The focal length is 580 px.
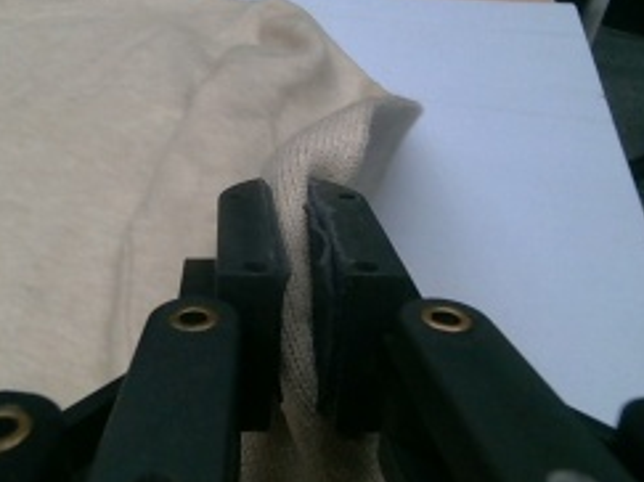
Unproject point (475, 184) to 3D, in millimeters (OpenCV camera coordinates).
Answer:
(69, -26, 275)

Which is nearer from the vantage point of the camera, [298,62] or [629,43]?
[298,62]

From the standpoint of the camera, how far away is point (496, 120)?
0.314m

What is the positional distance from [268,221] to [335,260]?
0.052ft

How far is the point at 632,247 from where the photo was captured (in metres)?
0.250

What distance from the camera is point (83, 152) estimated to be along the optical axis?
26.9 cm

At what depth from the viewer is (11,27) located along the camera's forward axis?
366 mm

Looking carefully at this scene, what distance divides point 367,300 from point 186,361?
2.8cm

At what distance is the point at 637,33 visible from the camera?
195.3 cm

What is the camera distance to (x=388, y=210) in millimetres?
253

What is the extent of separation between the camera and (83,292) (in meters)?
0.207

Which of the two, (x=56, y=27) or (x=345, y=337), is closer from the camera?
(x=345, y=337)

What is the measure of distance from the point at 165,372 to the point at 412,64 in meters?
0.327

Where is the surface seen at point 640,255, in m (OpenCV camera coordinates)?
(0.124, 0.005, 0.247)

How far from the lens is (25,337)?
19.1 cm

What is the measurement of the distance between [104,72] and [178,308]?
11.64 inches

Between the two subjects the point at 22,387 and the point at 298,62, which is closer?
the point at 22,387

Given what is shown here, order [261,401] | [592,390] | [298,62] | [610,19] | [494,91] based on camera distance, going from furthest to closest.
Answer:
[610,19] > [494,91] > [298,62] > [592,390] > [261,401]

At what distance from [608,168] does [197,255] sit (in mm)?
203

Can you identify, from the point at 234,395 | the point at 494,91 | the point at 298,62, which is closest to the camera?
the point at 234,395

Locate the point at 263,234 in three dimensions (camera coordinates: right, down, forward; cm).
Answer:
(-0.9, -0.1, 9.1)

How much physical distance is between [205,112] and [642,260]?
18.3 cm

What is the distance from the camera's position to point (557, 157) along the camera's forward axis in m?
0.293
